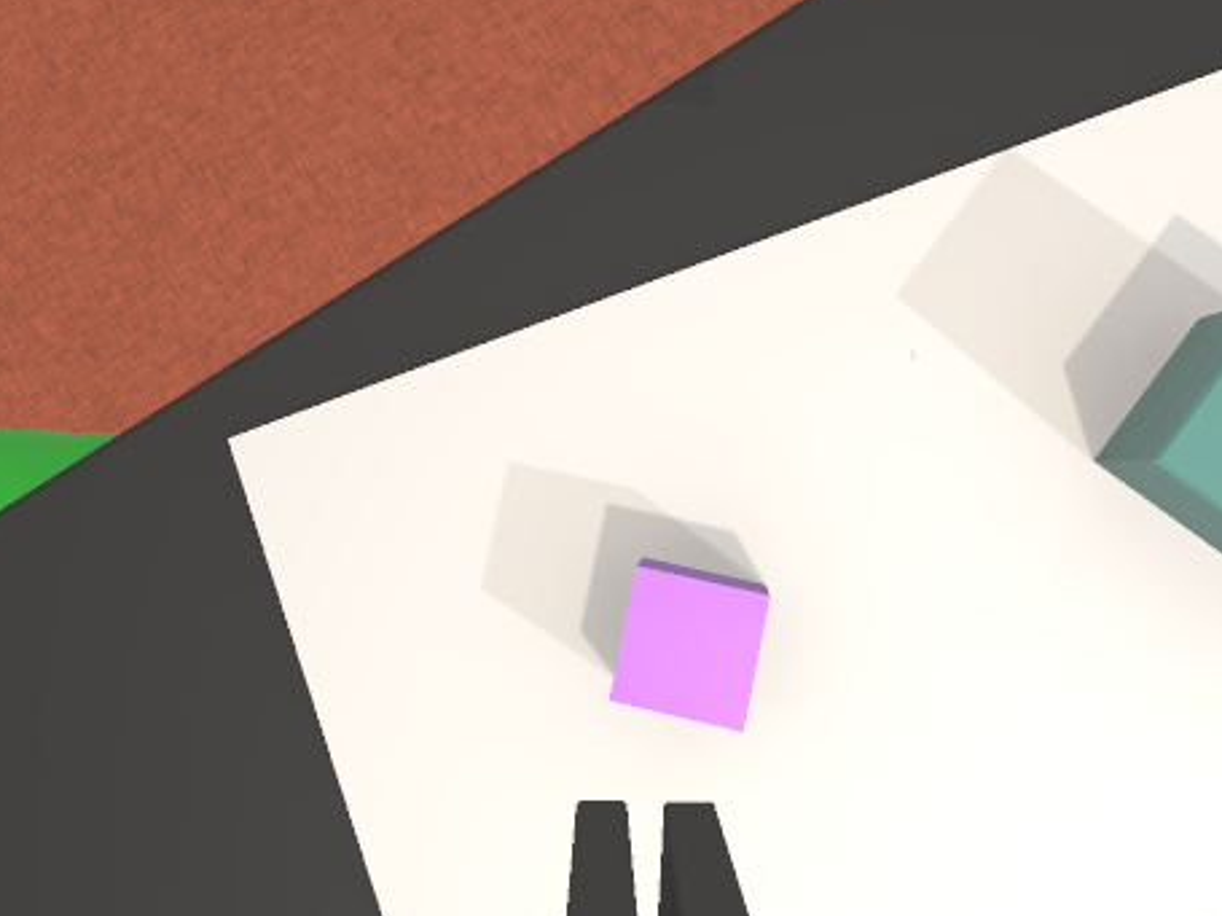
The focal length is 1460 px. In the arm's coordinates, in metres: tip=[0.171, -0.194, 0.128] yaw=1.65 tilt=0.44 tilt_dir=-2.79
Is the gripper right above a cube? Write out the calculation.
Cube: pixel (691, 643)
Spot straight below the gripper: (683, 633)
Error right in the image ≈ 0.002 m
Error up in the image ≈ -0.002 m
Image right, in the arm's axes = (cos(yaw), sin(yaw)) = (cos(1.65), sin(1.65)) = (-0.079, 0.997)
Image up, in the arm's axes = (-sin(yaw), cos(yaw)) = (-0.997, -0.079)
Move = error right × image right + error up × image up = 0.002 × (-0.079, 0.997) + (-0.002) × (-0.997, -0.079) = (0.002, 0.002) m
Target = tip + move = (0.171, -0.194) + (0.002, 0.002) = (0.173, -0.192) m
Length of the move = √(0.002² + 0.002²) = 0.003 m
Lined up (within 0.02 m)? 0.003 < 0.02, so yes
